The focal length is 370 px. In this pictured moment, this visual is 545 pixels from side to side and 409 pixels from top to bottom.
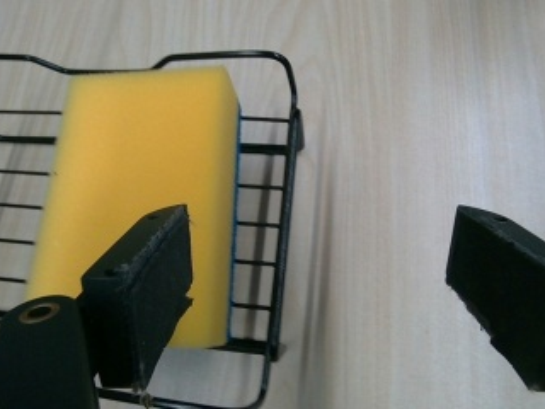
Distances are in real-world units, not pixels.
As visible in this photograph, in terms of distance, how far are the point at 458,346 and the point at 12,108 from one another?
0.299m

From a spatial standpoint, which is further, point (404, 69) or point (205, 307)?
point (404, 69)

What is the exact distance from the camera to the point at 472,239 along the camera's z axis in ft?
0.277

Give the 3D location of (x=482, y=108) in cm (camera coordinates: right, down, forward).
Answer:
(11.8, -5.4, 20.2)

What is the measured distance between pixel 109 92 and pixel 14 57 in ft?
0.372

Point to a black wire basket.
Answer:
(290, 161)

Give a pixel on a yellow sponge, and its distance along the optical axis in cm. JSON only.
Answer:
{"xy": [140, 179], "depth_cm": 14.8}

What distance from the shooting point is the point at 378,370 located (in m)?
0.169

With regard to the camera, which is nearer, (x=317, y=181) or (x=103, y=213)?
(x=103, y=213)

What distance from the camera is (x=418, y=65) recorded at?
0.216m

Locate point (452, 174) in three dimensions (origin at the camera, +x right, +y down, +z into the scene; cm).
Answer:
(9.6, -1.6, 19.3)

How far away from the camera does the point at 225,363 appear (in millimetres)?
179

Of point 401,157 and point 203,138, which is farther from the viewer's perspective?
point 401,157

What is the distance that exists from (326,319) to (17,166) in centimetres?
20.8

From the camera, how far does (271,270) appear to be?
0.191 meters

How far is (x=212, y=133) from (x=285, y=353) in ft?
0.356

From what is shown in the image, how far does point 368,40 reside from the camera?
22.6 centimetres

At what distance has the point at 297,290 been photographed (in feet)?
0.608

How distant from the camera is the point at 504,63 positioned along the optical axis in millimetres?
208
